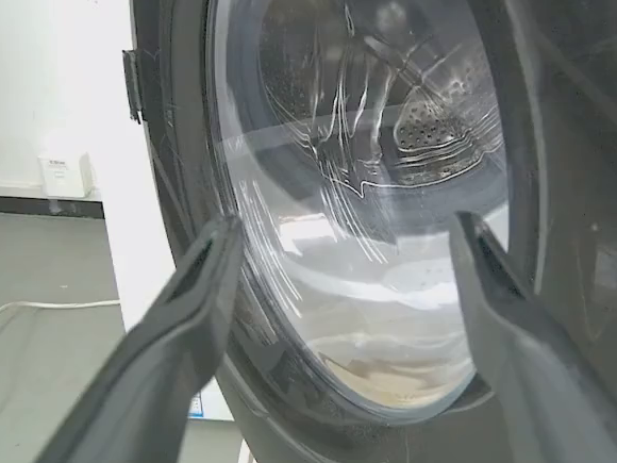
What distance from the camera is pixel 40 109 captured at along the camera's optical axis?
3.714 feet

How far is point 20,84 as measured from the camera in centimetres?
111.0

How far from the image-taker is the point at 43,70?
1.087 meters

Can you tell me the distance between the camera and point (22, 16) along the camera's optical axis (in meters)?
1.032

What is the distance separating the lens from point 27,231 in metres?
1.211

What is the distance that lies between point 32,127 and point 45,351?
1.764 ft

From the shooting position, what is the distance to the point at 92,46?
1.536 feet

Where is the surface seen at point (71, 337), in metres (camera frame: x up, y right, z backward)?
(-0.174, -0.388, -0.895)

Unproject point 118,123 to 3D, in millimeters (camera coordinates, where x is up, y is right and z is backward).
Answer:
(101, -179, -500)

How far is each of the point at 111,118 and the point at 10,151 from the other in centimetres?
84.9

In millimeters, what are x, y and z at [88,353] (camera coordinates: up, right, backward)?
(-192, -346, -860)

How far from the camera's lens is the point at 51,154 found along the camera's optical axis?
3.799 ft

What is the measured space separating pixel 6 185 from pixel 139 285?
0.835 metres

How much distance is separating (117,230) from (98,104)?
13.7cm

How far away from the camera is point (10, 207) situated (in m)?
1.271

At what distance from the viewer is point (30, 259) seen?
110.8cm
